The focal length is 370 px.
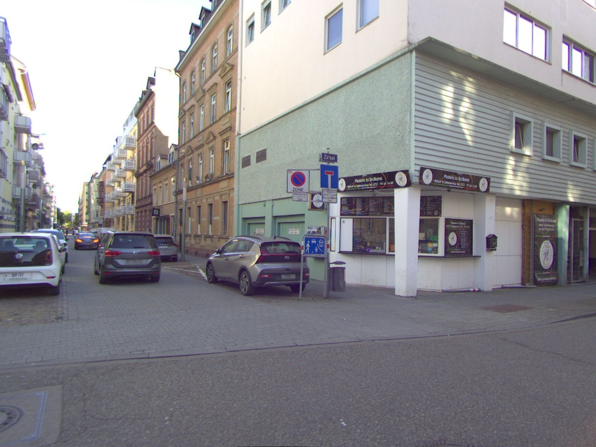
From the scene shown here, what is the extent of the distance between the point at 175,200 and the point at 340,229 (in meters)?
20.4

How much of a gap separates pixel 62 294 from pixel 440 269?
406 inches

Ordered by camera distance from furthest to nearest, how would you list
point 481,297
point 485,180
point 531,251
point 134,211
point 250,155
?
1. point 134,211
2. point 250,155
3. point 531,251
4. point 485,180
5. point 481,297

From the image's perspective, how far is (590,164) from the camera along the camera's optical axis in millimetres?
15098

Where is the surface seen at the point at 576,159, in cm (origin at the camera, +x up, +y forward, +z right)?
(236, 1475, 1065)

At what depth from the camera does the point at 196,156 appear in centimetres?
2488

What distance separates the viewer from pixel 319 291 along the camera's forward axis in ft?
32.0

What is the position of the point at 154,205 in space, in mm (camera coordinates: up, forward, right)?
(1733, 35266, -14079)

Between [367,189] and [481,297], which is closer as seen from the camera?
[481,297]

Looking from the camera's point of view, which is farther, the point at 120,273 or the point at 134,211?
the point at 134,211

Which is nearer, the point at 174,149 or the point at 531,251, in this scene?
the point at 531,251

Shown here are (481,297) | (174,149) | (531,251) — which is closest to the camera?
(481,297)

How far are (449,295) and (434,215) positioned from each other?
7.86 ft

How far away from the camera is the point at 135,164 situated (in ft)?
147

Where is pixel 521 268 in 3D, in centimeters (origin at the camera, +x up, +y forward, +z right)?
(-155, 1351, 792)

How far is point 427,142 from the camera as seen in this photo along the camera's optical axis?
397 inches

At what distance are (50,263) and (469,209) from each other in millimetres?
11948

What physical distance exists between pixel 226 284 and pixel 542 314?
7.83 m

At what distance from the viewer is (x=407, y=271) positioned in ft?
32.6

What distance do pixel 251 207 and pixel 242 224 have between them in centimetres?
146

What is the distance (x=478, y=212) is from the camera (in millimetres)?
11847

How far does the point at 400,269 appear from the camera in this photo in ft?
32.7

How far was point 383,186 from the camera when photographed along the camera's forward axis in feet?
34.2
